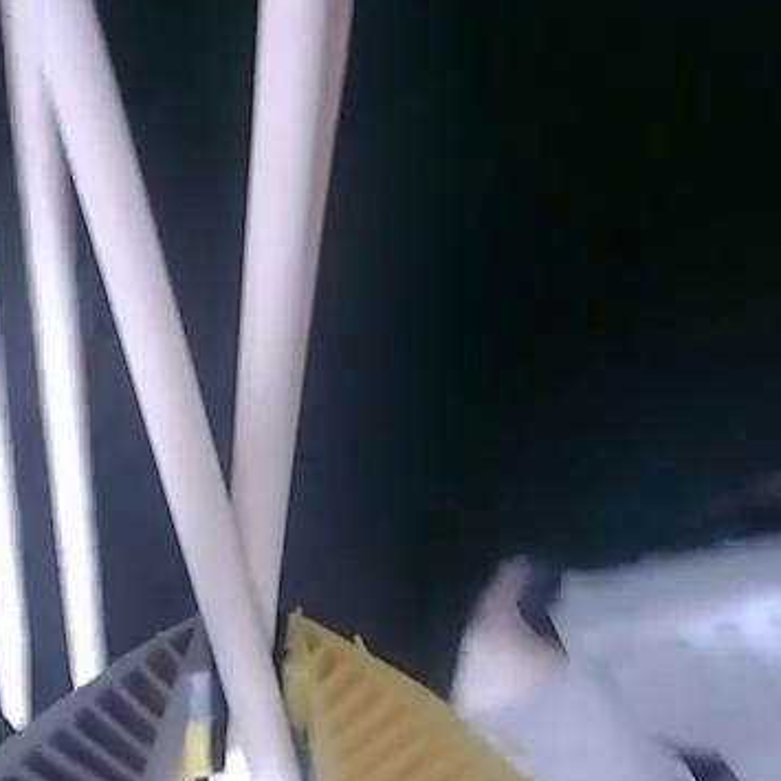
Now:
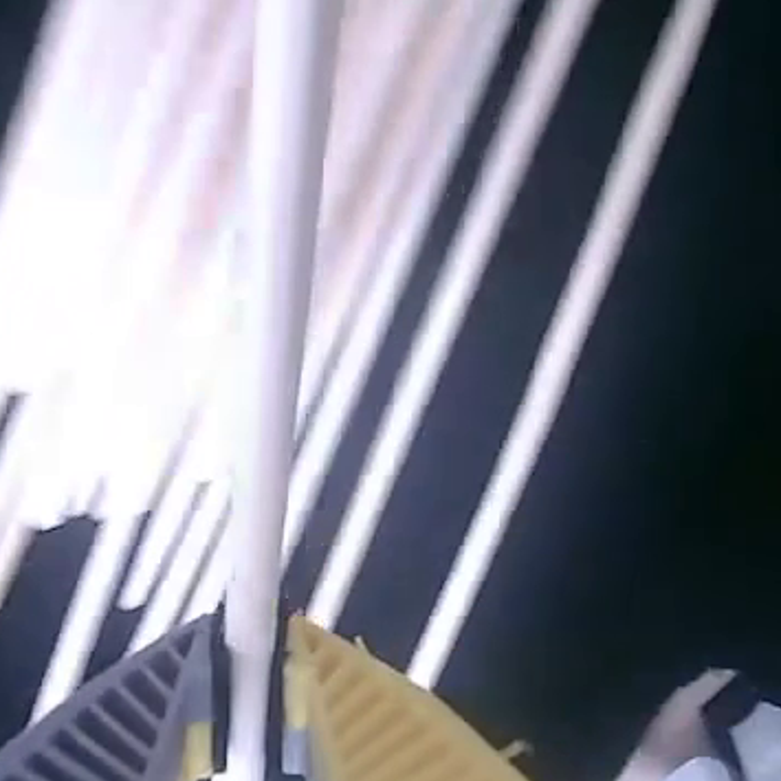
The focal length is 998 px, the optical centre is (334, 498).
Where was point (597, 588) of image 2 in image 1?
[356, 541]
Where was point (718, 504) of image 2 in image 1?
[442, 417]
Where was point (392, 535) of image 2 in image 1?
[123, 570]
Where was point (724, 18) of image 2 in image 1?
out of view
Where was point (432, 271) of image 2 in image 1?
[19, 290]
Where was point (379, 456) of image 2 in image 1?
[66, 500]
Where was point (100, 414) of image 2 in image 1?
out of view
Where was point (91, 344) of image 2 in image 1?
out of view
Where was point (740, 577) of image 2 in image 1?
[494, 478]
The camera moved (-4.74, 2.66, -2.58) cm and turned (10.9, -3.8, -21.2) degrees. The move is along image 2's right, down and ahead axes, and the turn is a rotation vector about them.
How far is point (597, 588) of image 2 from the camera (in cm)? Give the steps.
Same point in image 1: (356, 541)
Lens distortion: small
With the camera's turn undone = (356, 541) rotated by (-10.9, 3.8, 21.2) degrees = (369, 749)
Shift in x = 369 - 597 = -228 px
Pixels from centre = 369 - 334 = 35 px
Depth = (focal length * move right - pixels from centre * move ahead) / shift = (998 * (-4.74) - 35 * (-2.58)) / (-228) = (-4730.52 - (-90.3)) / (-228) = -4640.22 / (-228) = 20.4 cm
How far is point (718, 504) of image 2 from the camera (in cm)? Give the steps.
Same point in image 1: (442, 417)
Lens distortion: small
With the camera's turn undone = (442, 417) rotated by (-10.9, 3.8, 21.2) degrees = (496, 661)
Shift in x = 496 - 718 = -222 px
Pixels from centre = 496 - 334 = 162 px
Depth = (focal length * move right - pixels from centre * move ahead) / shift = (998 * (-4.74) - 162 * (-2.58)) / (-222) = (-4730.52 - (-417.96)) / (-222) = -4312.56 / (-222) = 19.4 cm
